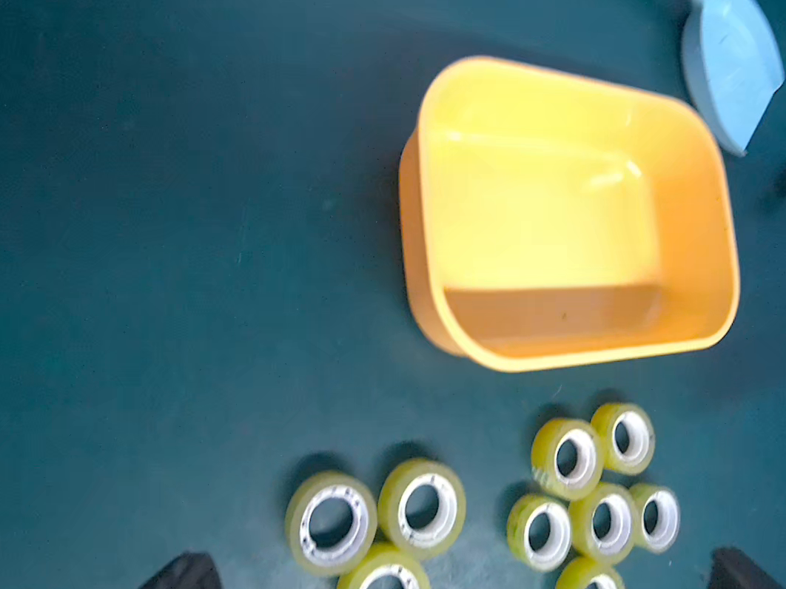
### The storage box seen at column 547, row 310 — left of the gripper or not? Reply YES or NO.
NO

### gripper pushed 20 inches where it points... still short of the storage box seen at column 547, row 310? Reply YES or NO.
NO

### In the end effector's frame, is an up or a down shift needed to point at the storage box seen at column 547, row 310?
down

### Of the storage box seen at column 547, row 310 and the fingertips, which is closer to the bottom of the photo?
the fingertips

